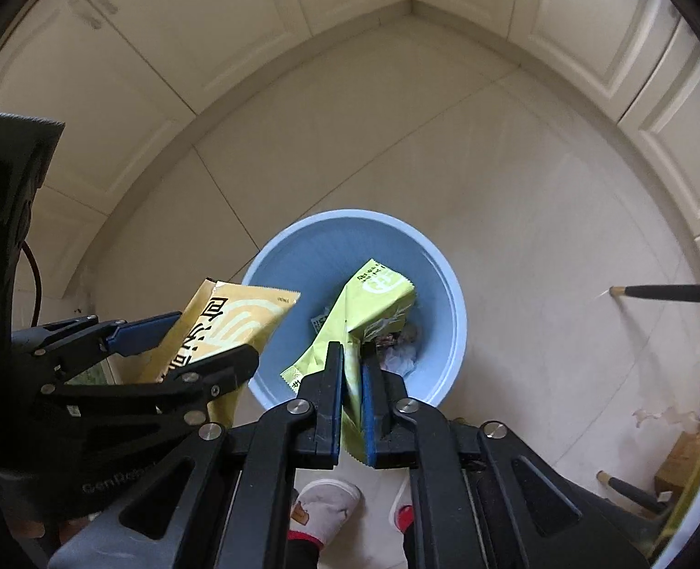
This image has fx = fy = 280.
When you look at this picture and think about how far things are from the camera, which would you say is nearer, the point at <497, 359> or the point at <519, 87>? point at <497, 359>
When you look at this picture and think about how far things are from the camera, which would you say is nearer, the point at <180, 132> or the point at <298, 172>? point at <298, 172>
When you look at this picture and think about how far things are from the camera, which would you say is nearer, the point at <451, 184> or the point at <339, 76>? point at <451, 184>
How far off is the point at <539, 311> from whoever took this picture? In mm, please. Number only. 372
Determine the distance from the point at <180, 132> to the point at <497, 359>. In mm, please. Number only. 906
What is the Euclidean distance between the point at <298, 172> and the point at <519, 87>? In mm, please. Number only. 541
